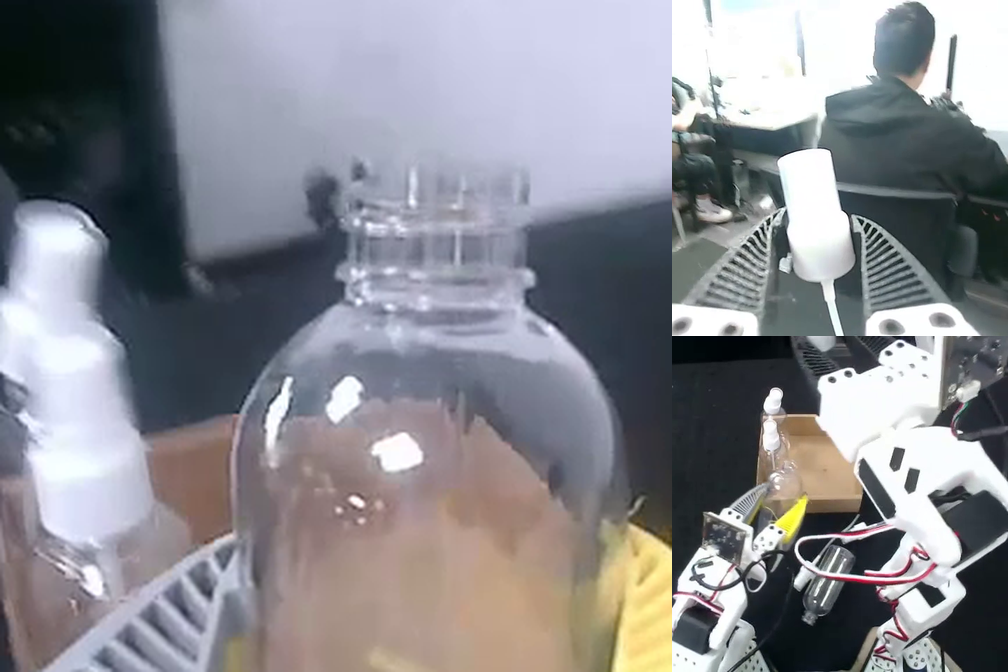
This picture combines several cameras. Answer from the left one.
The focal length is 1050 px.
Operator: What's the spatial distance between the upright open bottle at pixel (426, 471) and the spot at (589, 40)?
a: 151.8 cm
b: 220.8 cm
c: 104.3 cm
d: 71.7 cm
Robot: c
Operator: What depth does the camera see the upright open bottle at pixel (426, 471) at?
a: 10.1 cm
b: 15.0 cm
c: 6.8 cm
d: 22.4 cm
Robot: a
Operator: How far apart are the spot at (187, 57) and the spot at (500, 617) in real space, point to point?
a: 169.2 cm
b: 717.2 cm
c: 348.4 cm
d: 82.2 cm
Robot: a
